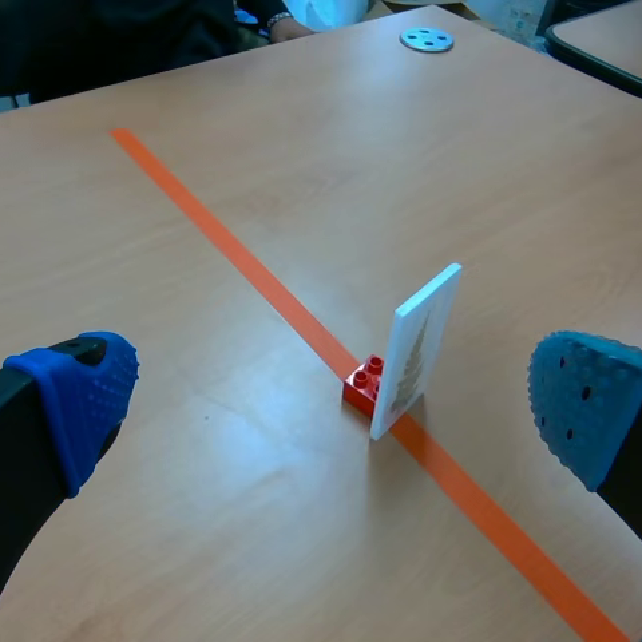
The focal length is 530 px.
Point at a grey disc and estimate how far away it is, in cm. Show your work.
Position in the image: (423, 39)
Edges: (400, 39), (454, 39)
Size in the image = 454 - 400 = 54 px
True size ~ 7.7 cm
Depth = focal length * true size / size in the image = 530 * 7.7 / 54 = 75.6 cm
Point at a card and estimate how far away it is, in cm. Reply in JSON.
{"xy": [419, 320], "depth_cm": 28.2}
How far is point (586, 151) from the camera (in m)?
0.570
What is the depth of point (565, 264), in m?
0.452
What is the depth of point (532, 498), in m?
0.316
